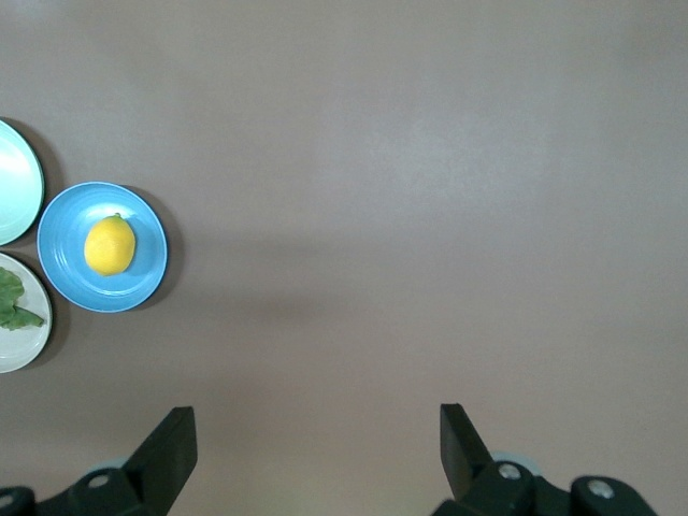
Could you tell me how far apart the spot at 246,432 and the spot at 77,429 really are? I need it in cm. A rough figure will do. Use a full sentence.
The spot at 246,432 and the spot at 77,429 are 29 centimetres apart.
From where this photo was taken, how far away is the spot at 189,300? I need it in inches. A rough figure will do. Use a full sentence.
The spot at 189,300 has a depth from the camera of 26 inches.
